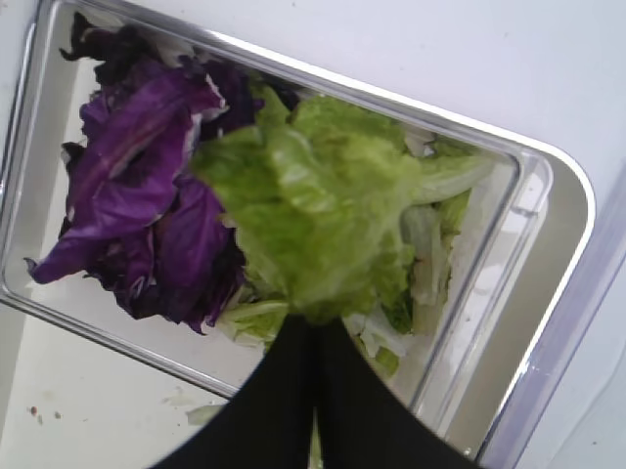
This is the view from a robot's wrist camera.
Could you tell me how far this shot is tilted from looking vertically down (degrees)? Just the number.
16
